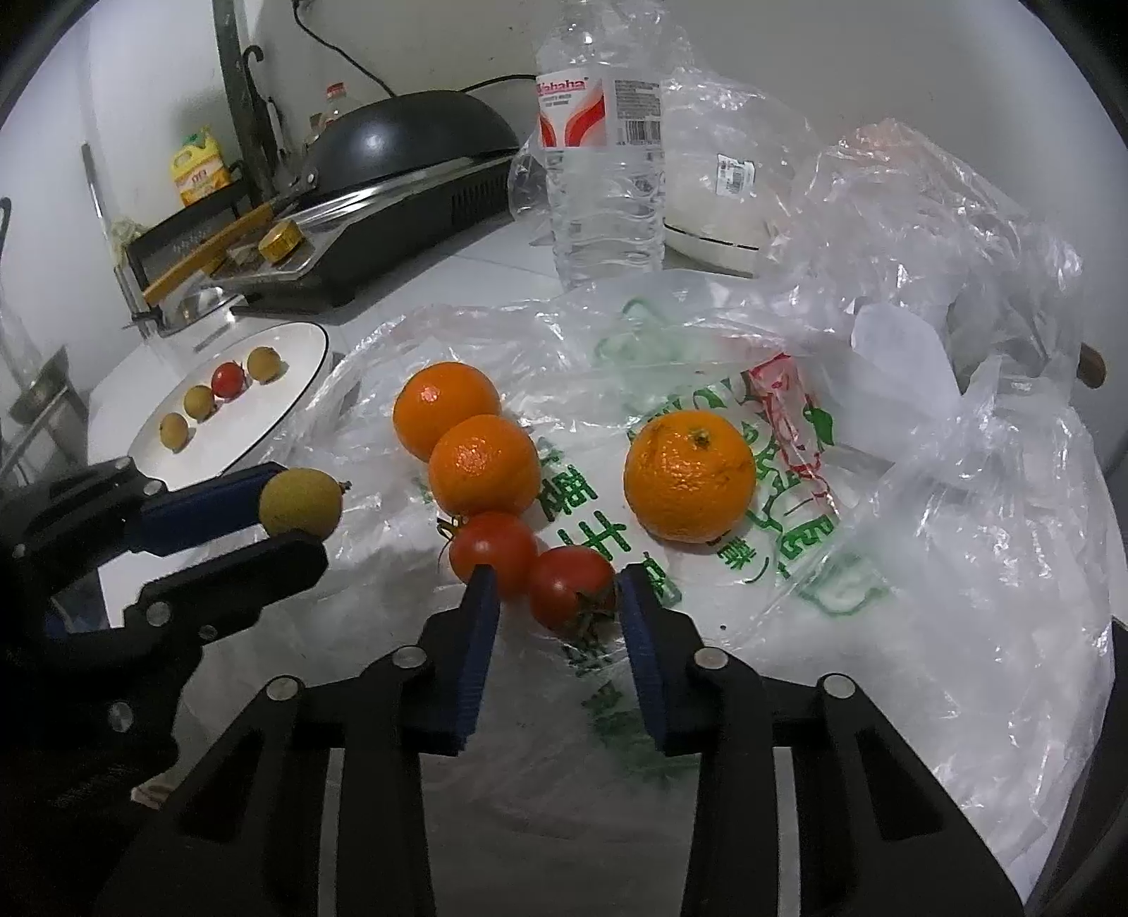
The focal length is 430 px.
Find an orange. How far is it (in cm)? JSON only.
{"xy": [691, 469], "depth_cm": 12.5}
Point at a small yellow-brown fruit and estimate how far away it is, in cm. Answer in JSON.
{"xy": [299, 498], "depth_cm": 10.0}
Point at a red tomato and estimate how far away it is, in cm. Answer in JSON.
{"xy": [495, 539], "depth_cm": 13.0}
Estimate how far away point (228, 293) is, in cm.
52.0
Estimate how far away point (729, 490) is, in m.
0.124
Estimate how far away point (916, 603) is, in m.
0.105
